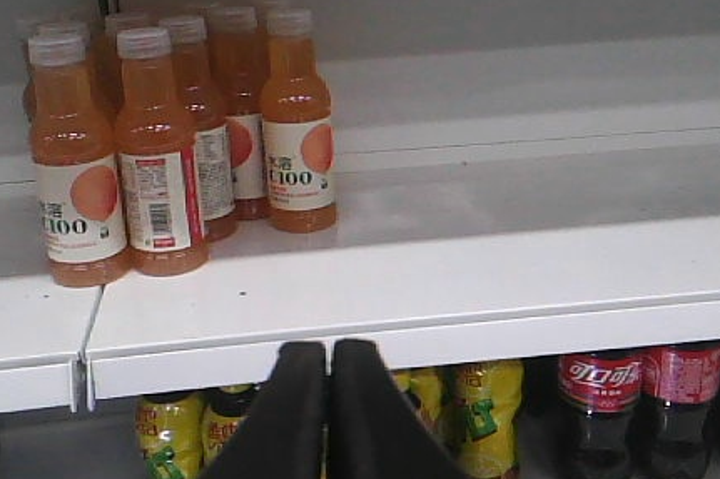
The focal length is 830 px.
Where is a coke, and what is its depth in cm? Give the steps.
Position in the image: (600, 383)
Edges: (562, 423), (628, 423)
Span in the image = 628 - 562 = 66 px
Actual span ~ 6.3 cm
Depth = focal length * actual span / span in the image = 830 * 6.3 / 66 = 79.2 cm
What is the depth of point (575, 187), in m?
0.834
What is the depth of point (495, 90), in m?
0.908
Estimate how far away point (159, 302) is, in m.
0.640
